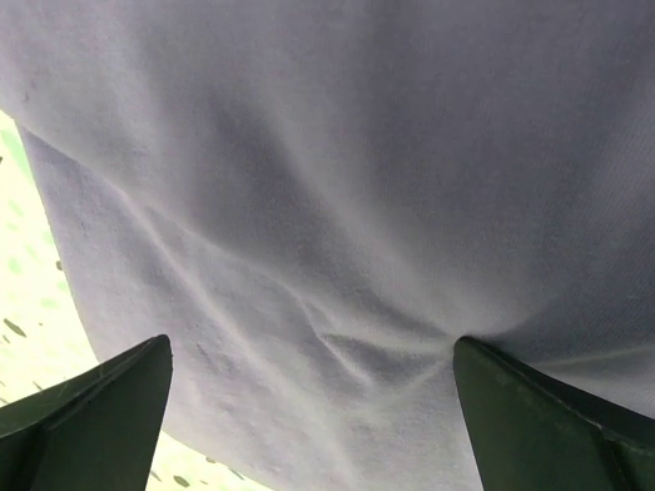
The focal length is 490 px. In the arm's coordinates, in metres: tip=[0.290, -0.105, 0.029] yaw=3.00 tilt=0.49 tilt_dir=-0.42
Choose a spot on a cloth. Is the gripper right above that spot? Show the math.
Cloth: at (317, 180)
Going straight down, the gripper lands at: (322, 333)
Error right in the image ≈ -0.003 m
Error up in the image ≈ 0.053 m
Image right, in the arm's axes = (cos(yaw), sin(yaw)) = (cos(3.00), sin(3.00)) = (-0.990, 0.141)
Image up, in the arm's axes = (-sin(yaw), cos(yaw)) = (-0.141, -0.990)
Move = error right × image right + error up × image up = -0.003 × (-0.990, 0.141) + 0.053 × (-0.141, -0.990) = (-0.005, -0.053) m
Target = tip + move = (0.290, -0.105) + (-0.005, -0.053) = (0.285, -0.158) m
Length of the move = √((-0.005)² + (-0.053)²) = 0.053 m
Lined up (within 0.02 m)? 0.053 ≥ 0.02, so no
